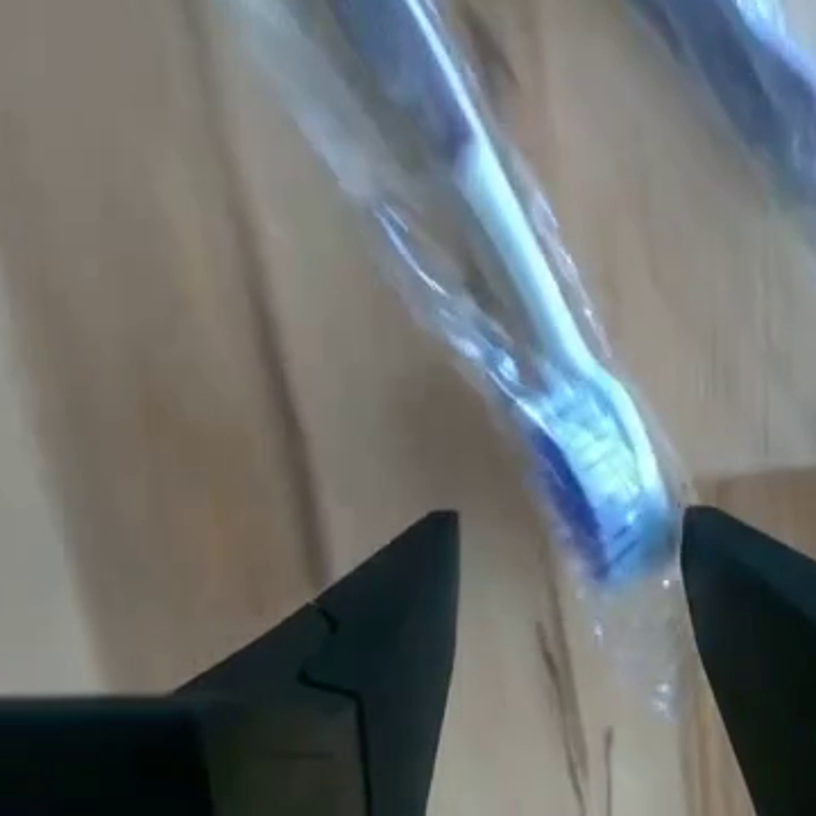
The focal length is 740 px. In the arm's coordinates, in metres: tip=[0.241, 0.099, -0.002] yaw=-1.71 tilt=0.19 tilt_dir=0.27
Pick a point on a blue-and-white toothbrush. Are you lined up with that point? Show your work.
Blue-and-white toothbrush: pixel (597, 463)
Where the gripper would land: (584, 532)
Gap right in the image ≈ 0.001 m
Gap up in the image ≈ 0.012 m
Image right, in the arm's axes = (cos(yaw), sin(yaw)) = (cos(-1.71), sin(-1.71)) = (-0.139, -0.990)
Image up, in the arm's axes = (-sin(yaw), cos(yaw)) = (0.990, -0.139)
Move = gap right * image right + gap up * image up = 0.001 * (-0.139, -0.990) + 0.012 * (0.990, -0.139) = (0.012, -0.003) m
Target = tip + move = (0.241, 0.099) + (0.012, -0.003) = (0.253, 0.096) m
Distance to move = sqrt(0.012^2 + (-0.003)^2) = 0.012 m
Lined up (within 0.02 m)? 0.012 < 0.02, so yes
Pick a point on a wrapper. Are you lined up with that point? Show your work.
Wrapper: pixel (359, 60)
Where the gripper would land: (584, 532)
Gap right in the image ≈ -0.032 m
Gap up in the image ≈ 0.066 m
Image right, in the arm's axes = (cos(yaw), sin(yaw)) = (cos(-1.71), sin(-1.71)) = (-0.139, -0.990)
Image up, in the arm's axes = (-sin(yaw), cos(yaw)) = (0.990, -0.139)
Move = gap right * image right + gap up * image up = -0.032 * (-0.139, -0.990) + 0.066 * (0.990, -0.139) = (0.070, 0.023) m
Target = tip + move = (0.241, 0.099) + (0.070, 0.023) = (0.311, 0.122) m
Distance to move = sqrt(0.070^2 + 0.023^2) = 0.074 m
Lined up (within 0.02 m)? 0.074 >= 0.02, so no
